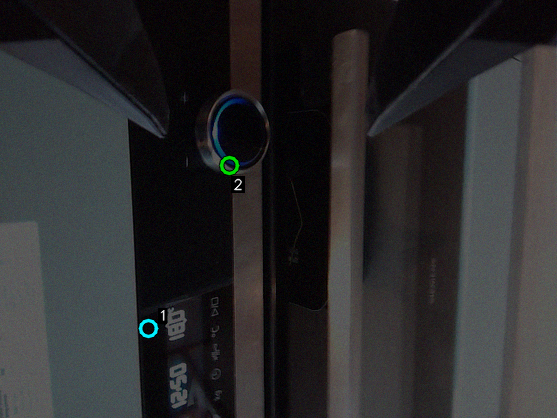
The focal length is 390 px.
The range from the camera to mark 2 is 0.26m.
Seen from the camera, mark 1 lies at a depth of 0.25m.
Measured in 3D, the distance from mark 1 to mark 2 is 0.11m.
